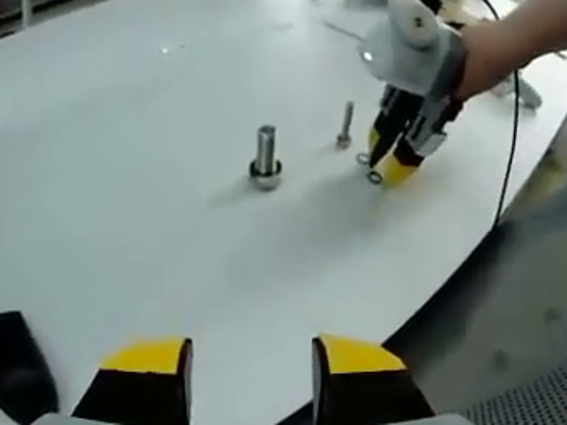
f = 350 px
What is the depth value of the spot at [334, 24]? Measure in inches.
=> ~28.8 inches.
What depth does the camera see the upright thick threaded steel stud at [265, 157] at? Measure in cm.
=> ~35.0 centimetres.
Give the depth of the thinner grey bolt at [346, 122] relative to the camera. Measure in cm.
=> ~41.0 centimetres.
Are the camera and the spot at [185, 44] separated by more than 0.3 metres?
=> Yes.
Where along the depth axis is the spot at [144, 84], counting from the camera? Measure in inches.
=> ~20.3 inches.
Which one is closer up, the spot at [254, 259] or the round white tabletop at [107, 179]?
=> The spot at [254, 259].
